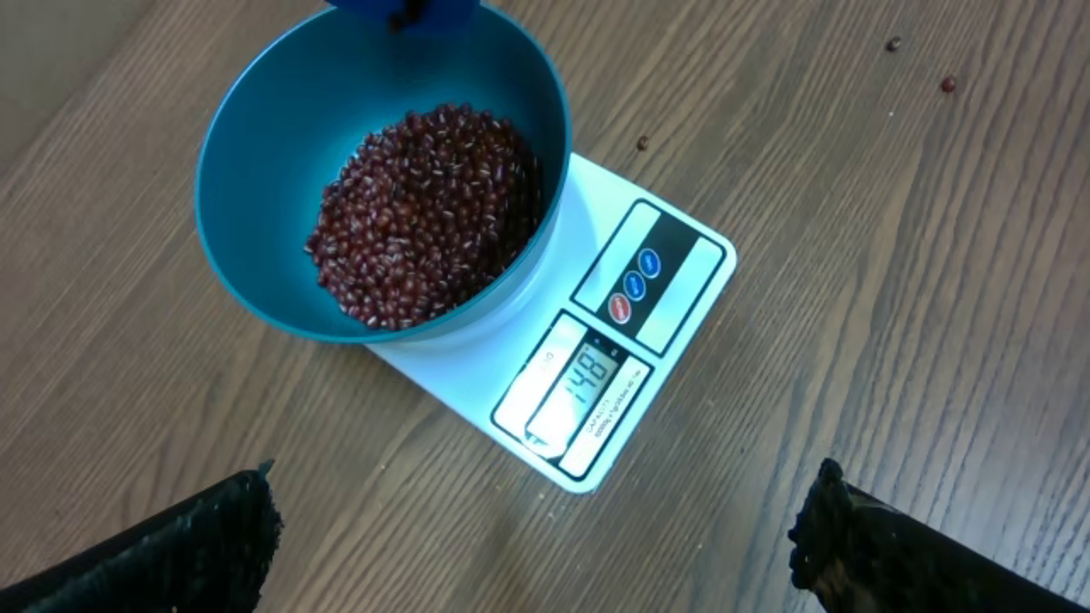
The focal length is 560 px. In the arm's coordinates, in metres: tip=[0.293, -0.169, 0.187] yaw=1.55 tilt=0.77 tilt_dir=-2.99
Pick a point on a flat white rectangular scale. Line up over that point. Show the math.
Flat white rectangular scale: pixel (671, 281)
Spot straight below the gripper: (607, 490)
Offset right in the picture ≈ 0.036 m
Offset up in the picture ≈ 0.103 m
Picture right, in the arm's axes = (cos(yaw), sin(yaw)) = (cos(1.55), sin(1.55)) = (0.021, 1.000)
Picture up, in the arm's axes = (-sin(yaw), cos(yaw)) = (-1.000, 0.021)
Move = offset right × picture right + offset up × picture up = 0.036 × (0.021, 1.000) + 0.103 × (-1.000, 0.021) = (-0.102, 0.038) m
Target = tip + move = (0.293, -0.169) + (-0.102, 0.038) = (0.191, -0.131) m
Distance to move = √((-0.102)² + 0.038²) = 0.109 m
Lined up to begin with (within 0.02 m)? 0.109 ≥ 0.02, so no
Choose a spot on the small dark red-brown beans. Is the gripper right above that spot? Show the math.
Small dark red-brown beans: pixel (424, 206)
Spot straight below the gripper: (607, 490)
Offset right in the picture ≈ -0.083 m
Offset up in the picture ≈ 0.130 m
Picture right, in the arm's axes = (cos(yaw), sin(yaw)) = (cos(1.55), sin(1.55)) = (0.021, 1.000)
Picture up, in the arm's axes = (-sin(yaw), cos(yaw)) = (-1.000, 0.021)
Move = offset right × picture right + offset up × picture up = -0.083 × (0.021, 1.000) + 0.130 × (-1.000, 0.021) = (-0.132, -0.080) m
Target = tip + move = (0.293, -0.169) + (-0.132, -0.080) = (0.161, -0.249) m
Distance to move = √((-0.132)² + (-0.080)²) = 0.154 m
Lined up (within 0.02 m)? 0.154 ≥ 0.02, so no
